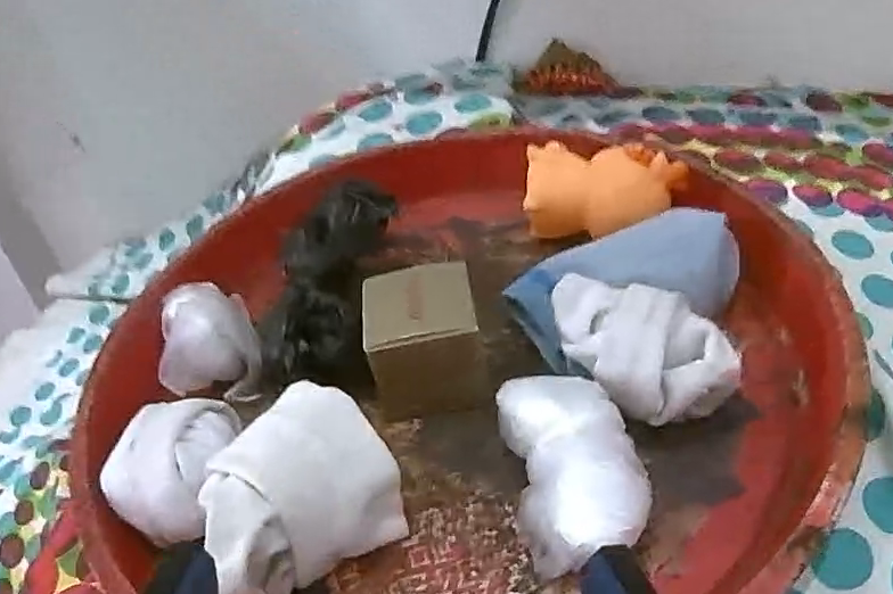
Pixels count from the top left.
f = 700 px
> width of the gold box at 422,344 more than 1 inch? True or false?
True
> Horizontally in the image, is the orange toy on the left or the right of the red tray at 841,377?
Left
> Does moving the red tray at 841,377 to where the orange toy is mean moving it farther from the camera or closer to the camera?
Farther
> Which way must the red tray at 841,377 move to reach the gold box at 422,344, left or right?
Left
